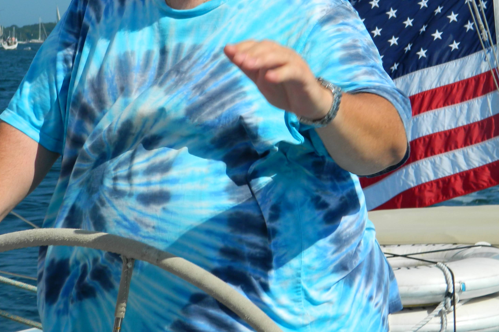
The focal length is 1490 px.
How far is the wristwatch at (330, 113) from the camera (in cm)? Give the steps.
Opposite edges: (332, 83), (312, 126)
Actual size ≈ 7.7 cm
Size in pixels = sqrt((332 - 312)^2 + (126 - 83)^2) = 47 px
Depth = focal length * actual size / size in pixels = 1490 * 7.7 / 47 = 244.1 cm
